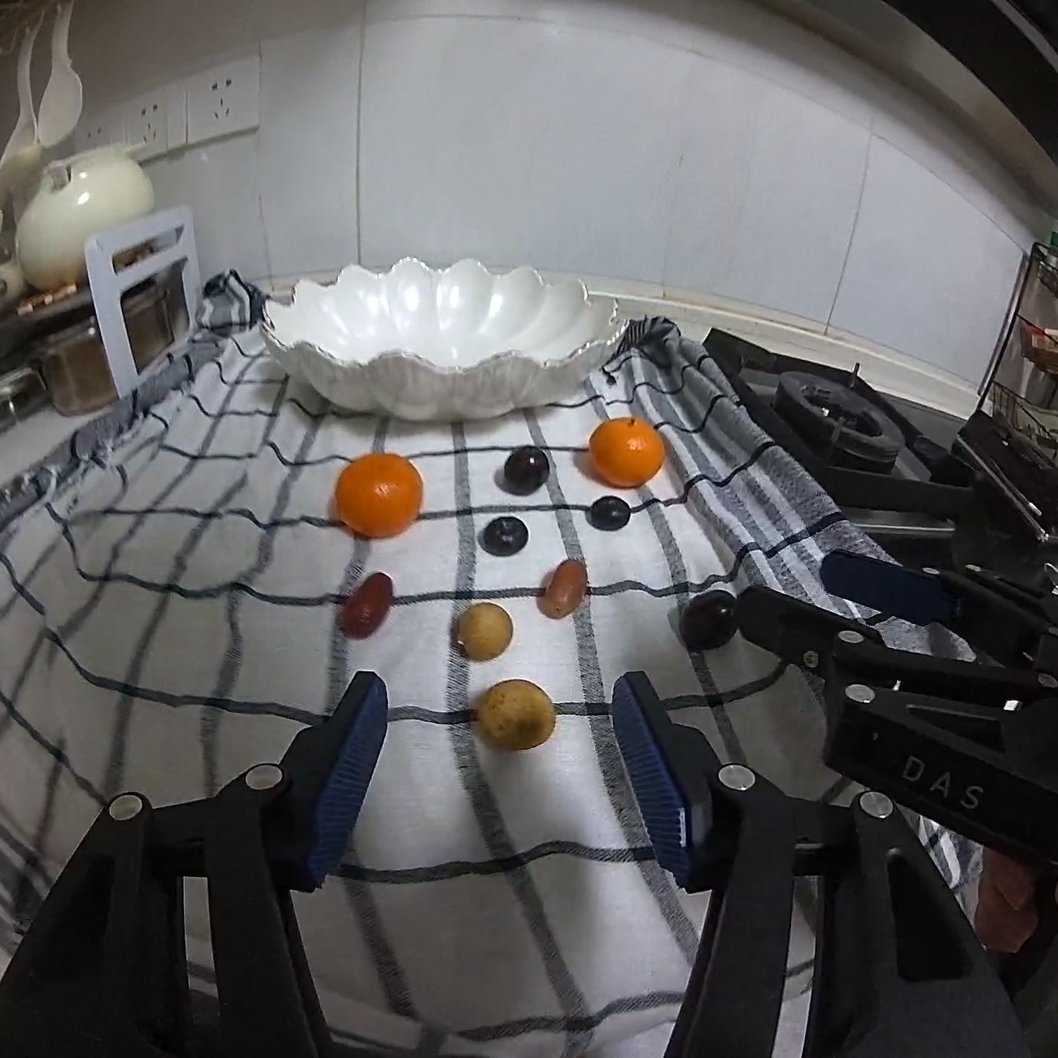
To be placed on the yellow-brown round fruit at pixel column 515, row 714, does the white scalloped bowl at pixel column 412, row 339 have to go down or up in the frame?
Down.

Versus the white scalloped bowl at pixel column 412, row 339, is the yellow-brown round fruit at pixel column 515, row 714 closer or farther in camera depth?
Closer.

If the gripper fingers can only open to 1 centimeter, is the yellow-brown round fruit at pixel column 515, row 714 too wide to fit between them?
Yep.

